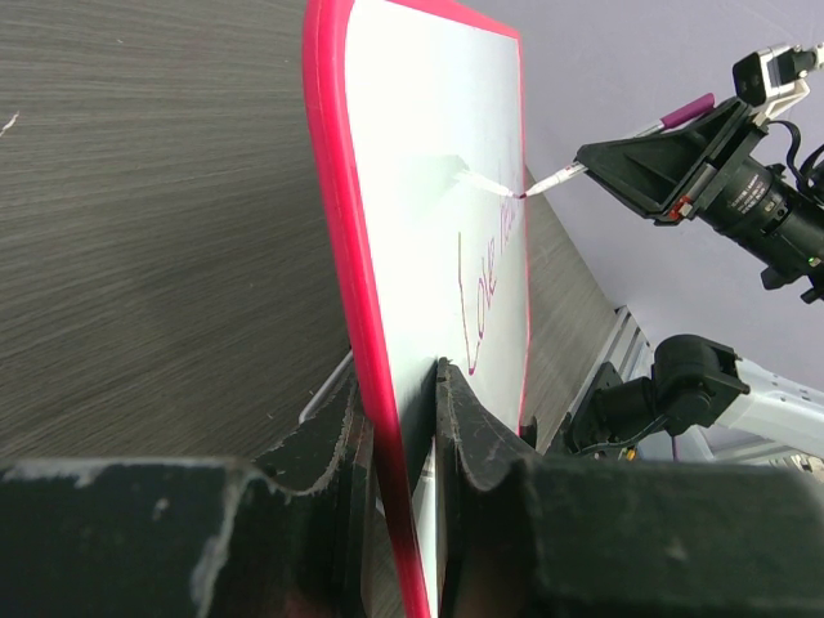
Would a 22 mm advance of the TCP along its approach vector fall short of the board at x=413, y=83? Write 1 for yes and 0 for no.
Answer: 1
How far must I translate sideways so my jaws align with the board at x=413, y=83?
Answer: Right 4 mm
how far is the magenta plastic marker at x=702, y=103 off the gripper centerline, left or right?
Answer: Right 236 mm
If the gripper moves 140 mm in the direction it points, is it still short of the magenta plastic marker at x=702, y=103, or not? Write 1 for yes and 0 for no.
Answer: 1
